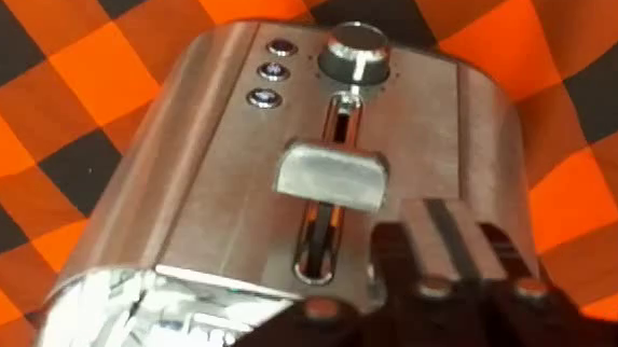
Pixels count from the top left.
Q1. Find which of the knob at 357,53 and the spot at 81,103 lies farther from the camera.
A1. spot at 81,103

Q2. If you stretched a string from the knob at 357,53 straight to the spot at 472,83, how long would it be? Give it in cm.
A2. 5.2

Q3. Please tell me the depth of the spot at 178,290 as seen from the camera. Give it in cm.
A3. 20.5

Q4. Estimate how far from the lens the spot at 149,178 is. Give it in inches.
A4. 9.4

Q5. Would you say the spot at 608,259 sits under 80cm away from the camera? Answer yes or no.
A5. yes

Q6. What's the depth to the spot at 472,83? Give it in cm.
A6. 30.2

